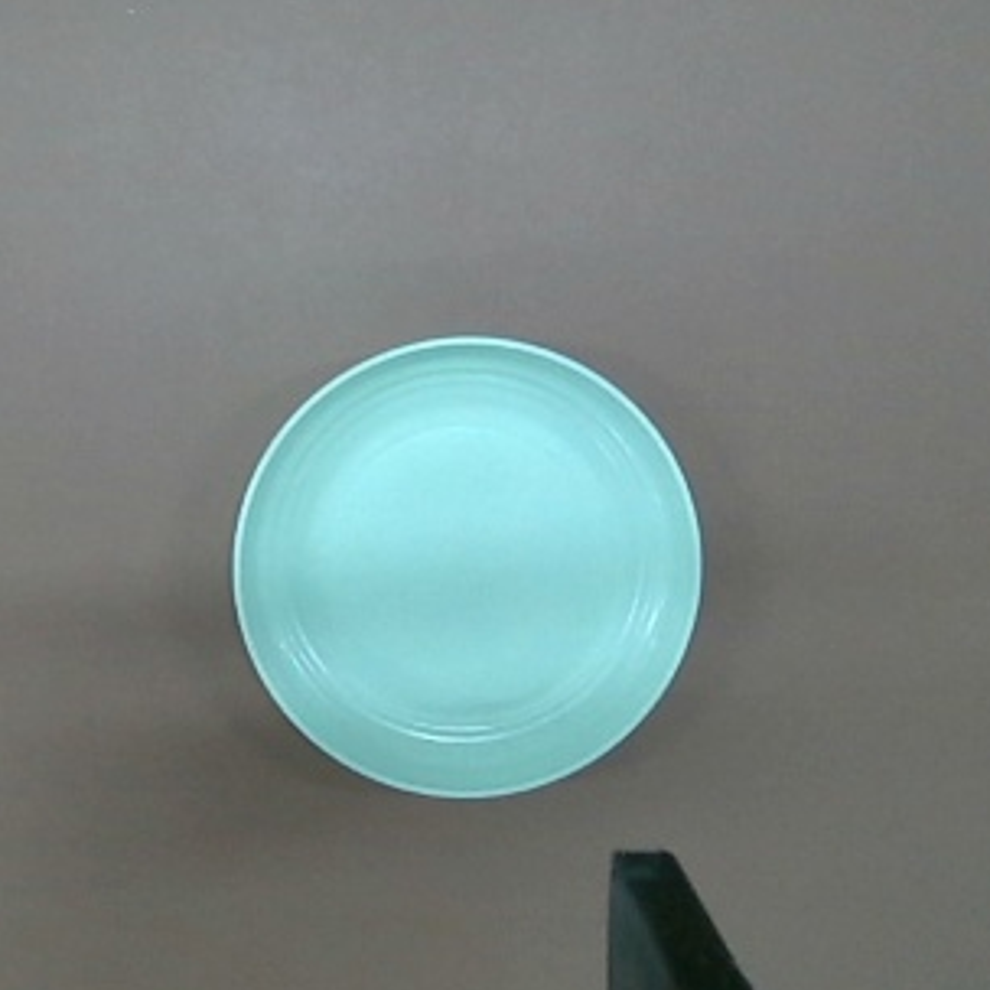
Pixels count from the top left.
Q1. Could a parallel gripper set to 30cm close around the round pale mint-green plate? True or false?
A1. True

Q2. How far does the camera sit from the round pale mint-green plate, in cm? Round it. Answer in a sentence.
A2. From the viewpoint of this photo, the round pale mint-green plate is 55cm away.

